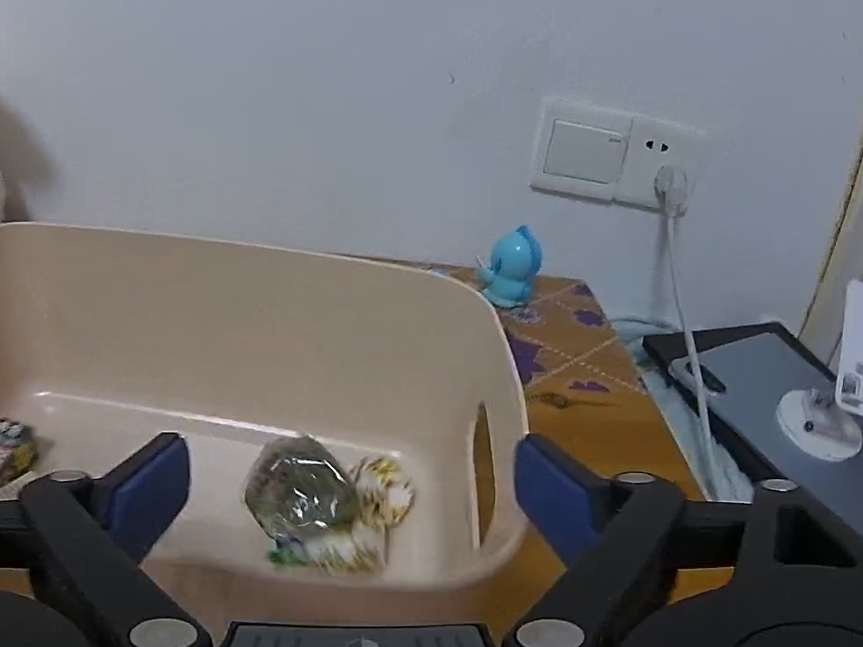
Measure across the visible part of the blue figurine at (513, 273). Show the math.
Real span ≈ 5.7 cm
Edge pixels: (494, 244), (529, 297)
Span in the image = √((529 − 494)² + (297 − 244)²) = 64 px
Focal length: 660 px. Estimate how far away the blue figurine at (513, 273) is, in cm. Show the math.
Distance from the camera = focal length × real span / span in the image = 660 × 5.7 / 64 = 58.8 cm
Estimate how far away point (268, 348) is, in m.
0.366
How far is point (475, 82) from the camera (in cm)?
57.0
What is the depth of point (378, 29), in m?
0.548
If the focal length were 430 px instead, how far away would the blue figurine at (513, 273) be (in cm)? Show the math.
Distance from the camera = focal length × real span / span in the image = 430 × 5.7 / 64 = 38.3 cm
